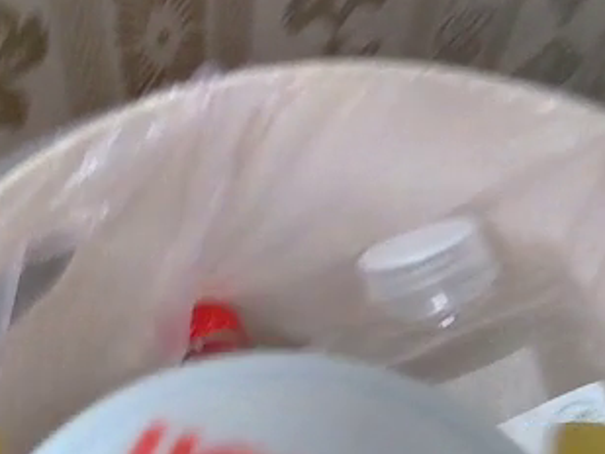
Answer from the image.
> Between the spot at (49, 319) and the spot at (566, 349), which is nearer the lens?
spot at (49, 319)
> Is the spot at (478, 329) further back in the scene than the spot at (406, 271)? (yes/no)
yes
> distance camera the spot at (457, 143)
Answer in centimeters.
23.4
